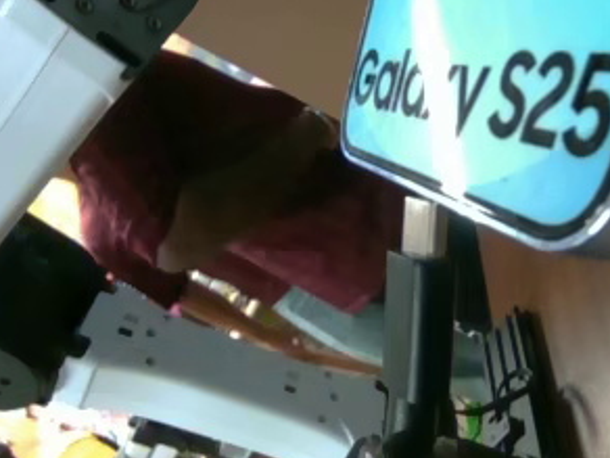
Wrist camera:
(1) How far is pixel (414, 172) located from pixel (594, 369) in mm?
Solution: 496 millimetres
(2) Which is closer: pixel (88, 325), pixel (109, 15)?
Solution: pixel (109, 15)
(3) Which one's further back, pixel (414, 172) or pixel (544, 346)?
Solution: pixel (544, 346)
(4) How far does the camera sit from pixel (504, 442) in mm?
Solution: 541 millimetres
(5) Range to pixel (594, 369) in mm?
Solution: 514 millimetres
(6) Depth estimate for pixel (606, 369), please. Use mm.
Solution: 499 millimetres
